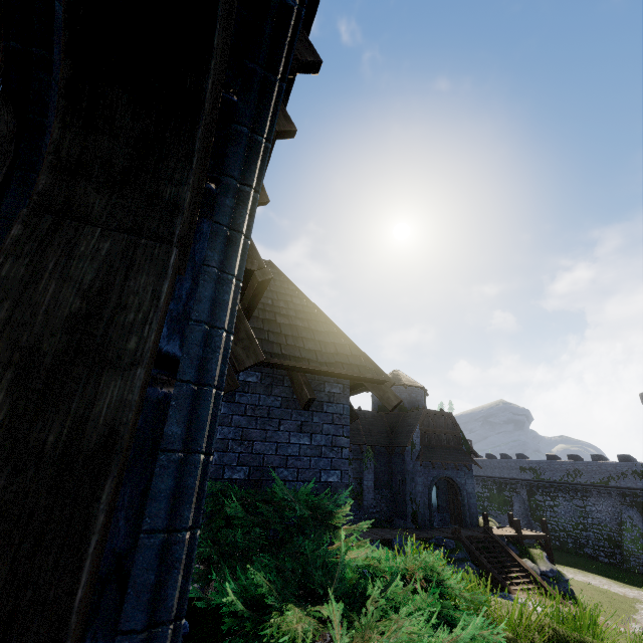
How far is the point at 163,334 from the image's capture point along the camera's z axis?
3.33 feet

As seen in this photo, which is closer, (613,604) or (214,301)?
(214,301)

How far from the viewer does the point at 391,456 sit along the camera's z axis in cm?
2886

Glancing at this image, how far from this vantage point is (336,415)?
19.3ft

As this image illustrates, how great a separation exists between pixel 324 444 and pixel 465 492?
27499 millimetres

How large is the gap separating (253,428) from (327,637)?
11.3 ft

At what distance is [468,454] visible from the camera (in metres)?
28.0

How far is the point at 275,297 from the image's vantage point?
6891 mm

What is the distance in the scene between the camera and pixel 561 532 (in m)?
40.6

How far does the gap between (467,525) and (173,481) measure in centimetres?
3199

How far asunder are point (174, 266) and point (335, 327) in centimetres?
589

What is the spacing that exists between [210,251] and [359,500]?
29.6 m

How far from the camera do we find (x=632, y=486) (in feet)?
114

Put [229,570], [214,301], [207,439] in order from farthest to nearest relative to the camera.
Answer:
[229,570], [214,301], [207,439]

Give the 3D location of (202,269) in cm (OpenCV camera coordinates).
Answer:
(-39, -17, 104)

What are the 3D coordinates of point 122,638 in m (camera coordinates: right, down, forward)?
(-0.43, 0.68, 0.69)

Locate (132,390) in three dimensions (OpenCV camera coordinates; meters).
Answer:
(-0.44, 0.16, 0.74)

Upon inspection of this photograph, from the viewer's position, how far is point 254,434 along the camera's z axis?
5.23 meters

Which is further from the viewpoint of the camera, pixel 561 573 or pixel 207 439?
pixel 561 573

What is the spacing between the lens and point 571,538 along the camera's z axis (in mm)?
39469

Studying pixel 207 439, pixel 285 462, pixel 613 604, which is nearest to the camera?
pixel 207 439

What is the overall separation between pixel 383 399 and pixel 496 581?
21.7 m

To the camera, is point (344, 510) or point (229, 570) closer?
point (229, 570)
